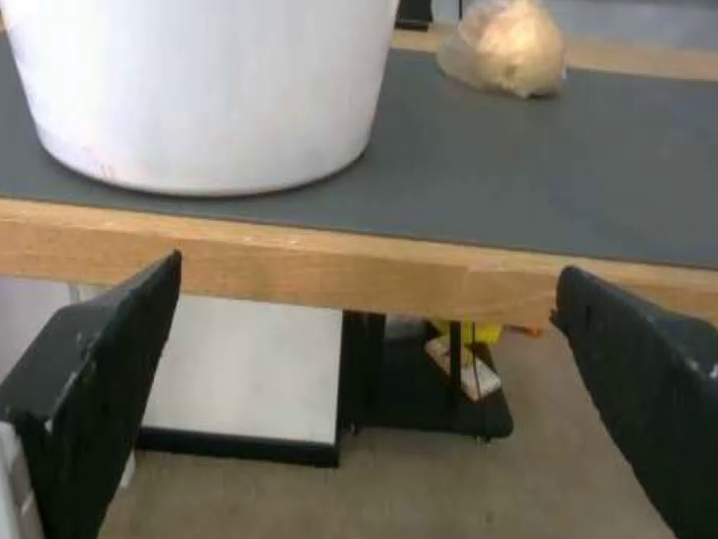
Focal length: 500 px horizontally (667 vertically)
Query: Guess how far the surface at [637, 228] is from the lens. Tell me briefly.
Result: Its depth is about 26.7 centimetres.
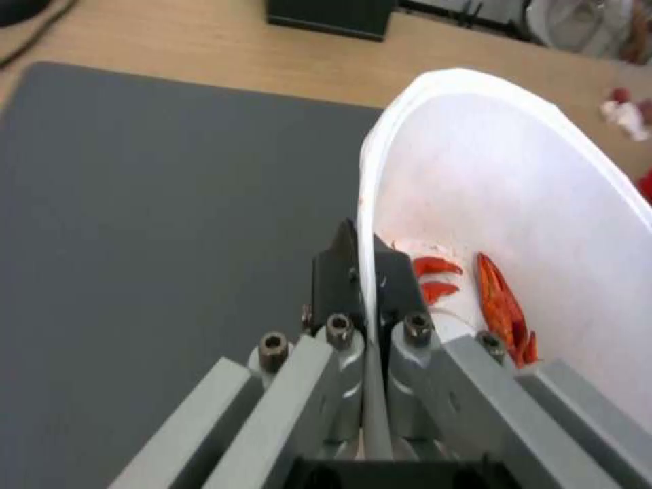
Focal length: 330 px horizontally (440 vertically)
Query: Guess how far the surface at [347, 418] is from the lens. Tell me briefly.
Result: Its depth is about 9.8 centimetres.
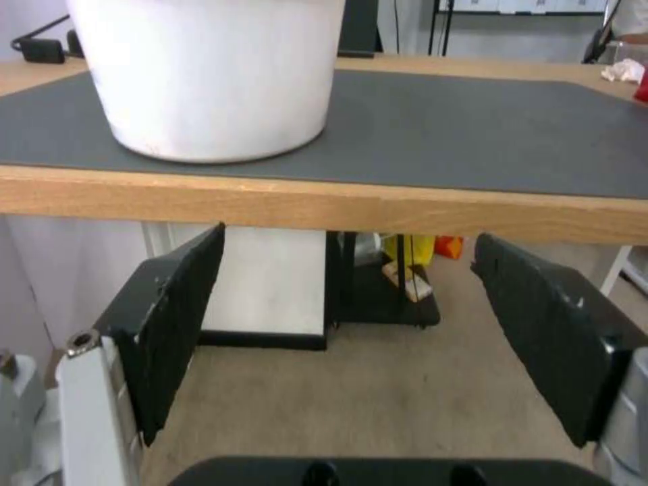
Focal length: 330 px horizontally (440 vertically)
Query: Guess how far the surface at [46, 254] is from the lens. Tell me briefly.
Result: Its depth is about 102.3 centimetres.
